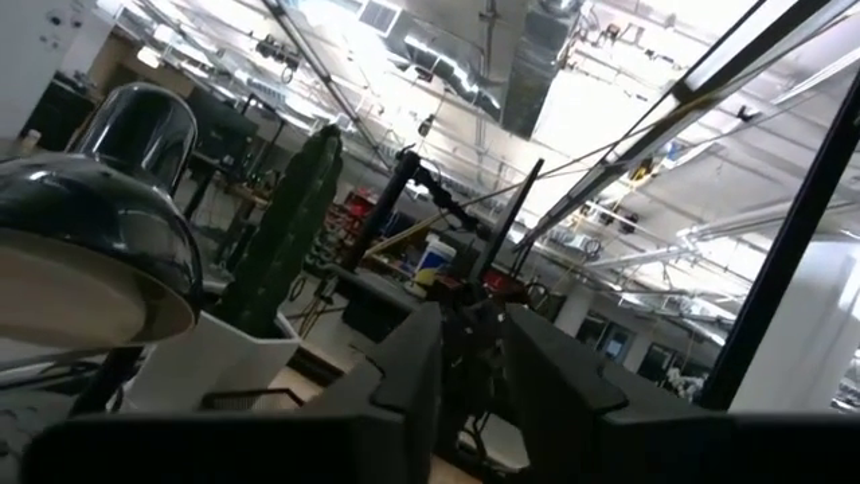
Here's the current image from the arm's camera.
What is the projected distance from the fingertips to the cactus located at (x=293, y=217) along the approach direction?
0.339 meters.

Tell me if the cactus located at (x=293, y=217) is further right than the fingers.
No.

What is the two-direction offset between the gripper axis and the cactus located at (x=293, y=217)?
Left: 0.157 meters; down: 0.071 meters.

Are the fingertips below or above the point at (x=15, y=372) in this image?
Above.

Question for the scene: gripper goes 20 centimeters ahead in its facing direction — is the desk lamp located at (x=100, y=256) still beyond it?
No.

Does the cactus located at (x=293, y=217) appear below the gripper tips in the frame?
No.

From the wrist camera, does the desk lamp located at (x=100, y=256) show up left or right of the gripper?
Left.

